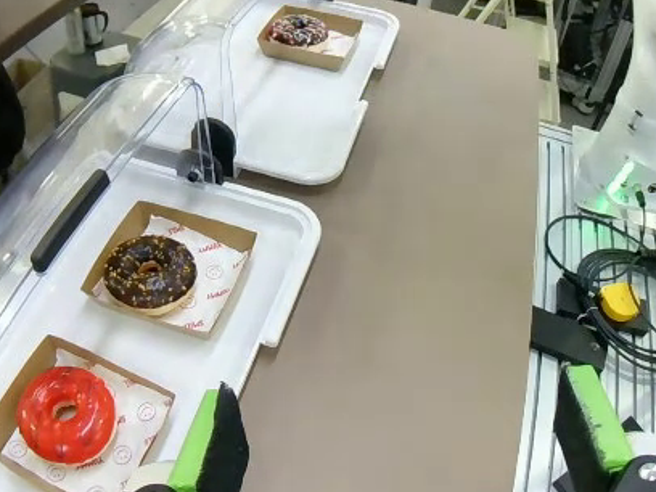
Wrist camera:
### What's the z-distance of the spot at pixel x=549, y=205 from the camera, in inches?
36.9 in or so.

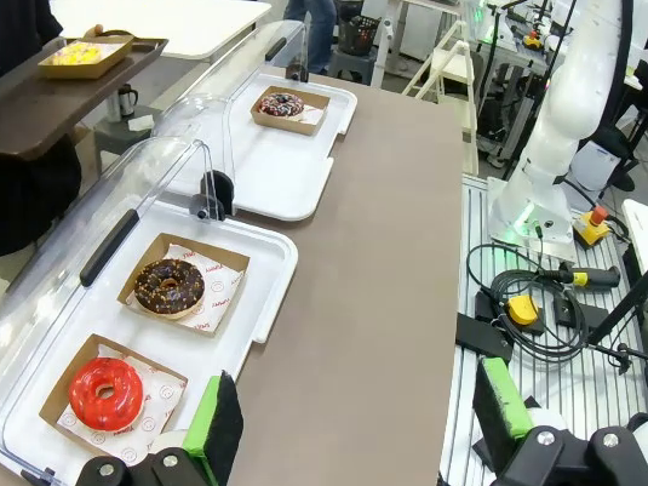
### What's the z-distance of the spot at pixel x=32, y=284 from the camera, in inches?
13.9 in or so.

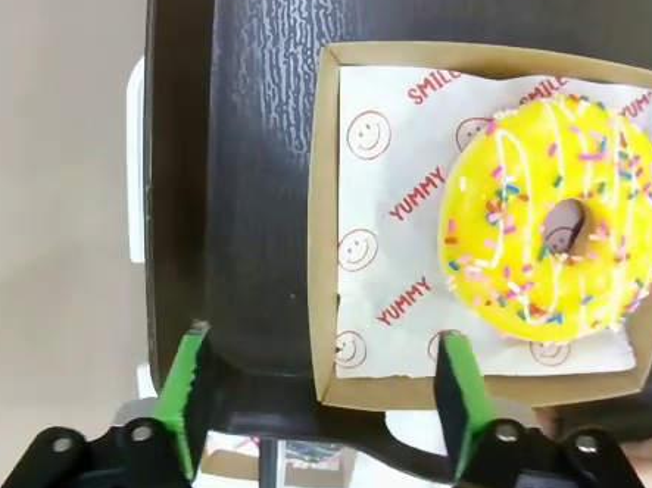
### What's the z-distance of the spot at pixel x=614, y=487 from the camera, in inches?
3.2 in or so.

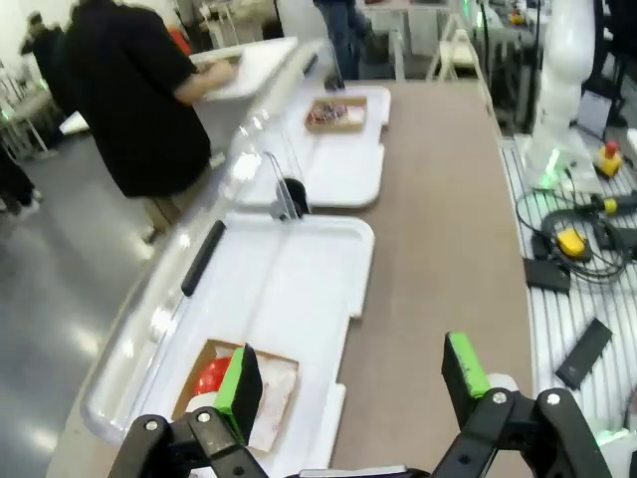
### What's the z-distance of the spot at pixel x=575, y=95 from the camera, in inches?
25.7 in or so.

